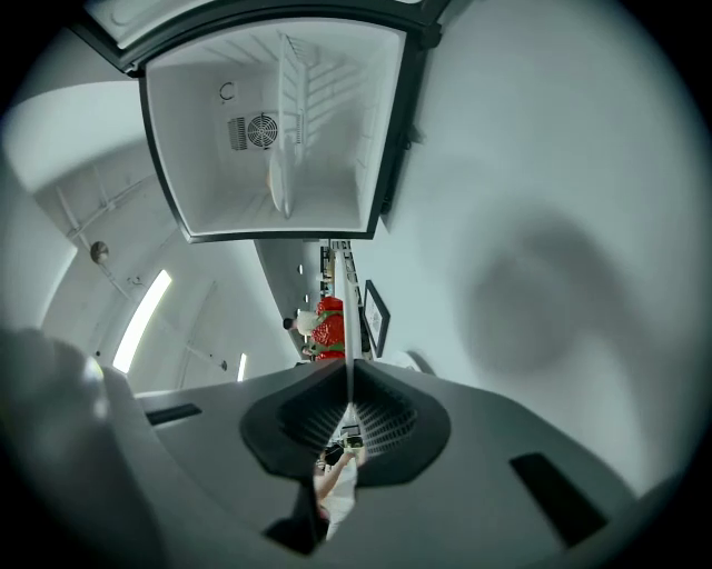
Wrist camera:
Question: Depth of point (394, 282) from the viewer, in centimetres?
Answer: 35.9 centimetres

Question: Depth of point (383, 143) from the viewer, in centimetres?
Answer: 23.3 centimetres

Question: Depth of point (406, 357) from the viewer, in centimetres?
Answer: 28.1 centimetres

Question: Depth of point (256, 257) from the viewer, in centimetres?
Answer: 282.3 centimetres

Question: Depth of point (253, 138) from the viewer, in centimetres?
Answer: 31.8 centimetres

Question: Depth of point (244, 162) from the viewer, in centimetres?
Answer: 36.2 centimetres

